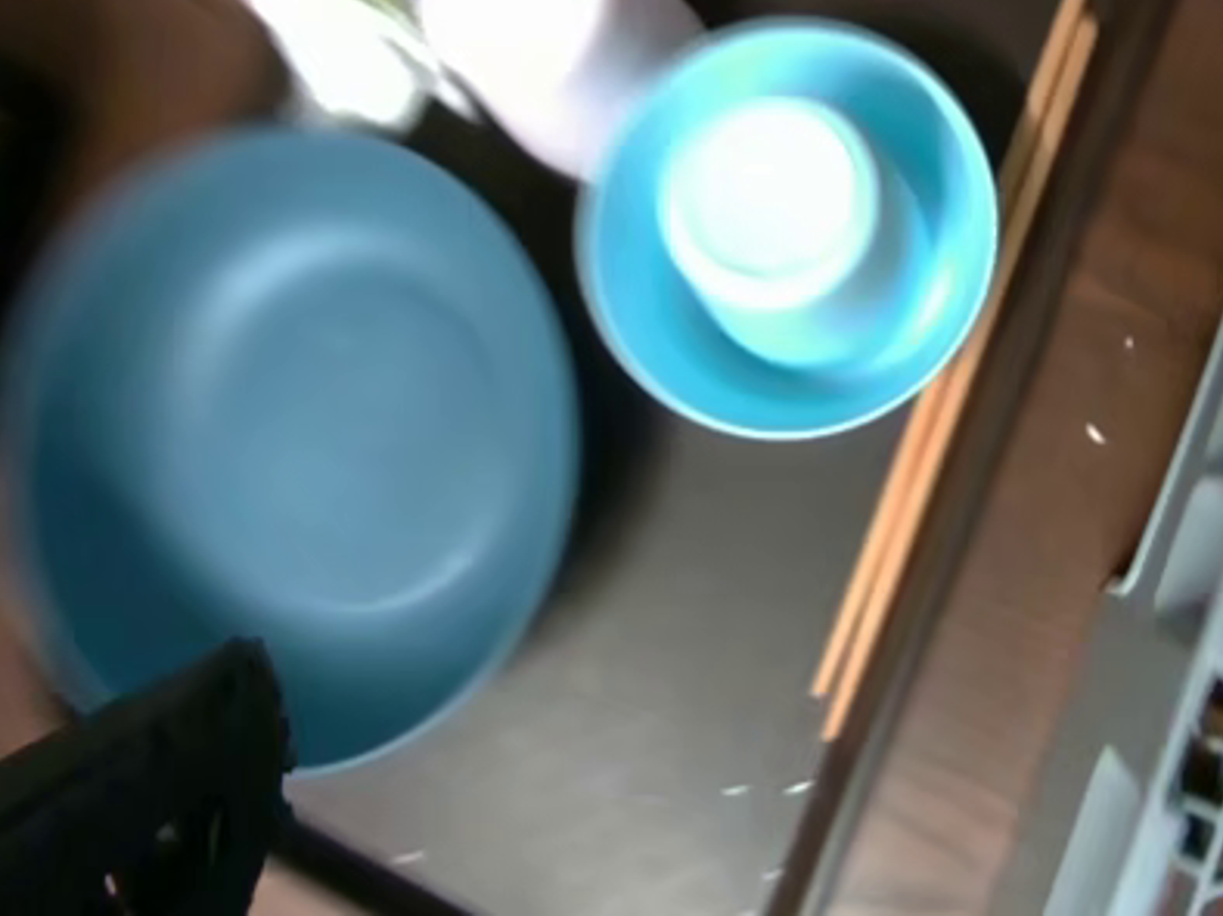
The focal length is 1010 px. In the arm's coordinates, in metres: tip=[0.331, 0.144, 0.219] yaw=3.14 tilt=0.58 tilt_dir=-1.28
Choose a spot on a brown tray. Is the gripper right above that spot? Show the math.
Brown tray: pixel (628, 787)
Going straight down, the gripper lands at: (899, 554)
Gap right in the picture: about -0.089 m
Gap up in the picture: about -0.077 m
Picture right, in the arm's axes = (cos(yaw), sin(yaw)) = (cos(3.14), sin(3.14)) = (-1.000, 0.002)
Picture up, in the arm's axes = (-sin(yaw), cos(yaw)) = (-0.002, -1.000)
Move = gap right * picture right + gap up * picture up = -0.089 * (-1.000, 0.002) + (-0.077) * (-0.002, -1.000) = (0.089, 0.077) m
Target = tip + move = (0.331, 0.144) + (0.089, 0.077) = (0.420, 0.221) m
Distance to move = sqrt(0.089^2 + 0.077^2) = 0.118 m
Lined up (within 0.02 m)? 0.118 >= 0.02, so no
